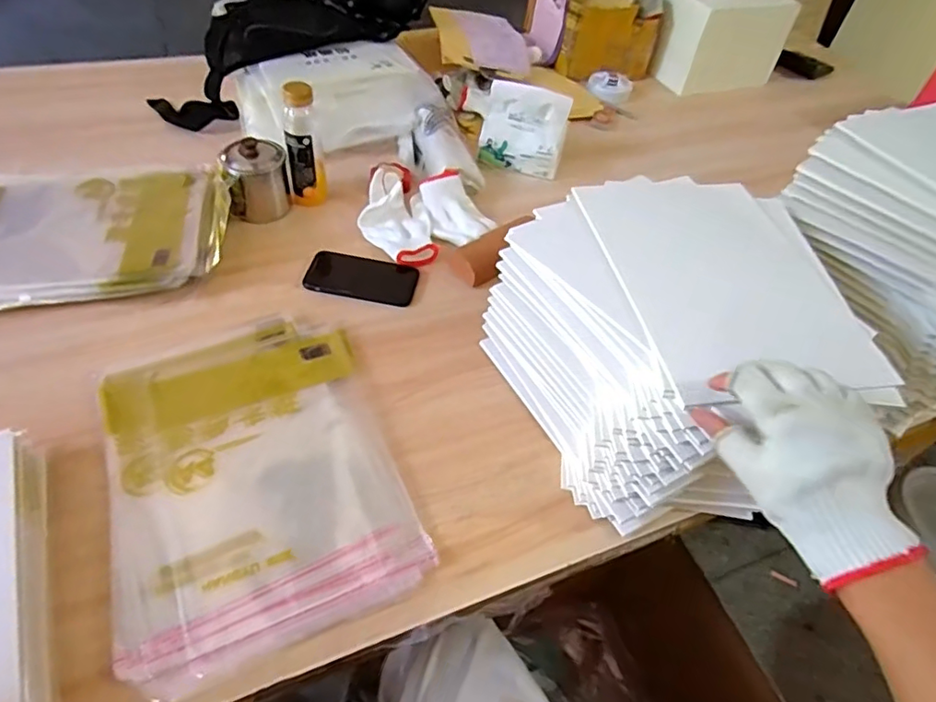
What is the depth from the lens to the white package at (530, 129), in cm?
96.6
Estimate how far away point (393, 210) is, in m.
0.845
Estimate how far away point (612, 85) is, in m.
1.186
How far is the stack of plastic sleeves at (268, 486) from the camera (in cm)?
58.8
